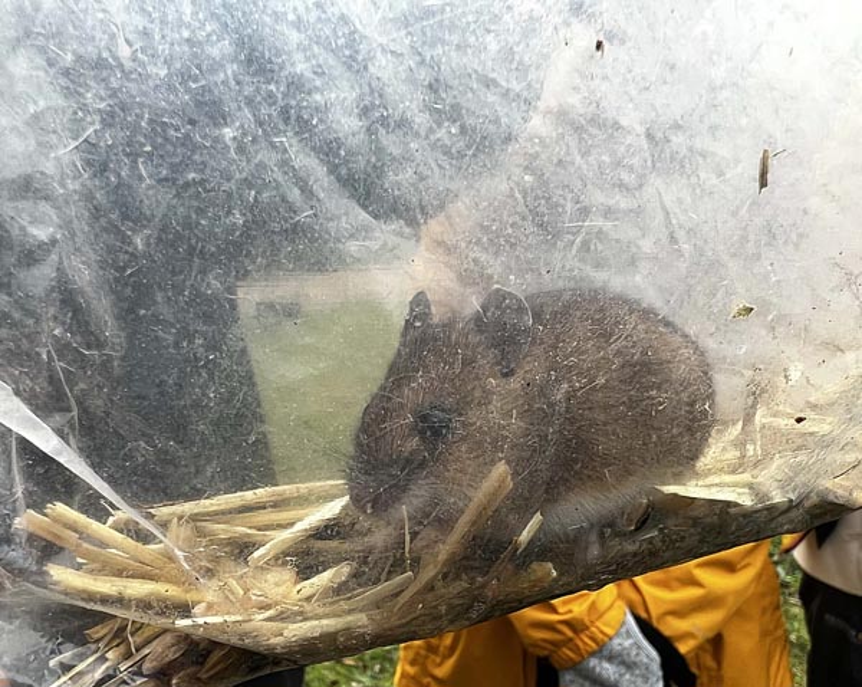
Q: Can you estimate how long the small twig at (236, 500) is?
A: Somewhere around 4.5 cm.
Q: Depth to the mouse at (529, 410), please.
A: It's roughly 30.8 cm from the lens.
